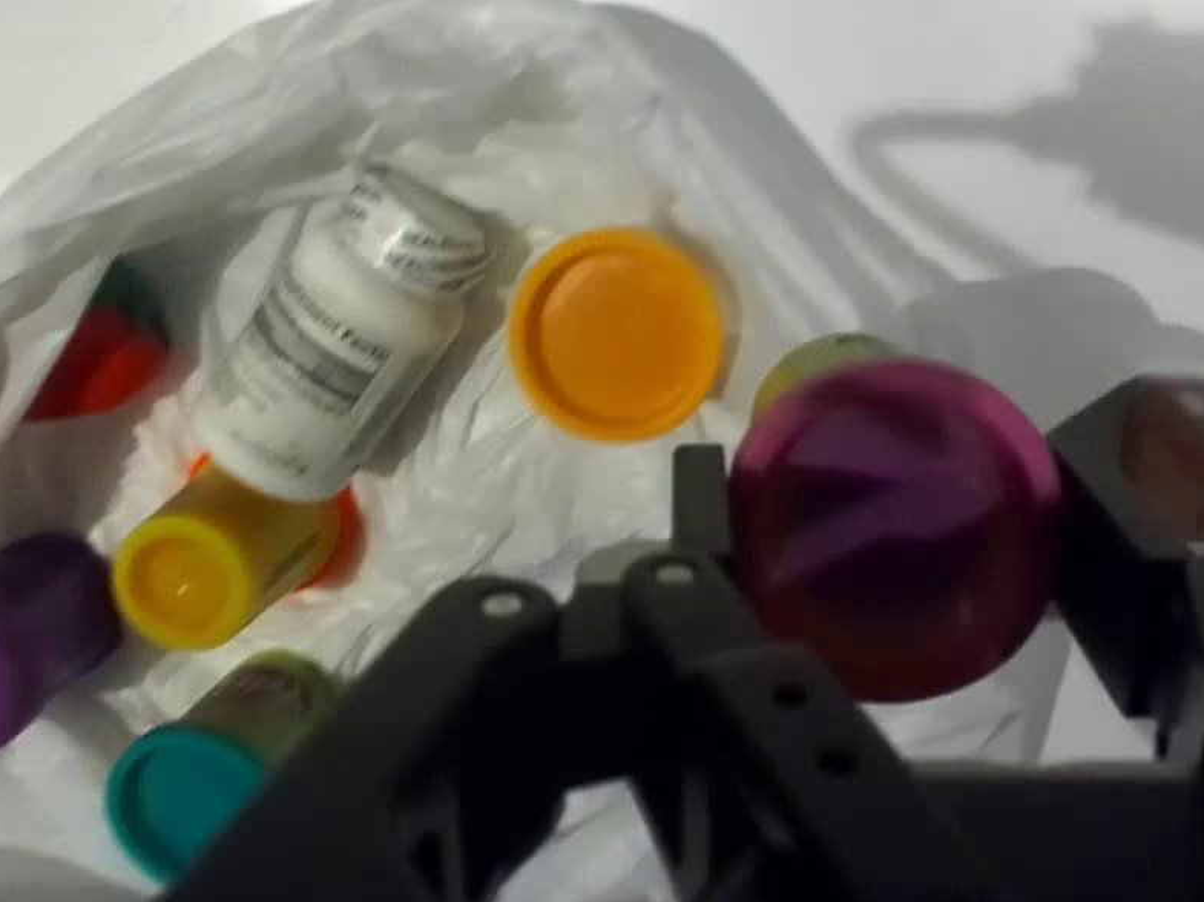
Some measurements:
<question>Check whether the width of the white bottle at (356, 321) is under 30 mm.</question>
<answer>no</answer>
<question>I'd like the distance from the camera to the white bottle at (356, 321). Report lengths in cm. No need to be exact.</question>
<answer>28</answer>
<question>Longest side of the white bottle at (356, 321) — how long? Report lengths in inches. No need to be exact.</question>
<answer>4</answer>
